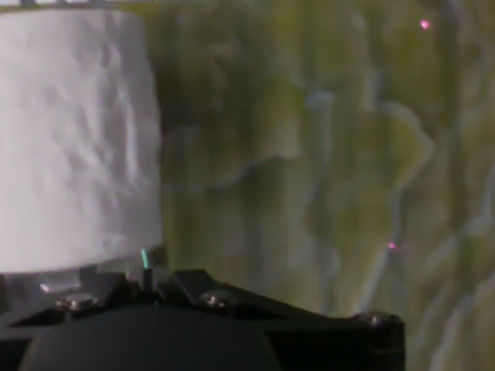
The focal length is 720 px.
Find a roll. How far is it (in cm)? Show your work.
Pixel: (48, 117)
Edges: (42, 12), (54, 269)
Size in the image = sqrt((54 - 42)^2 + (269 - 12)^2) = 257 px
Physical size: about 10.8 cm
Distance = focal length * physical size / size in the image = 720 * 10.8 / 257 = 30.3 cm
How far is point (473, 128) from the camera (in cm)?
41.9
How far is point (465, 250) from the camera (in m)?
0.417
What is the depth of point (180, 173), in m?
0.414
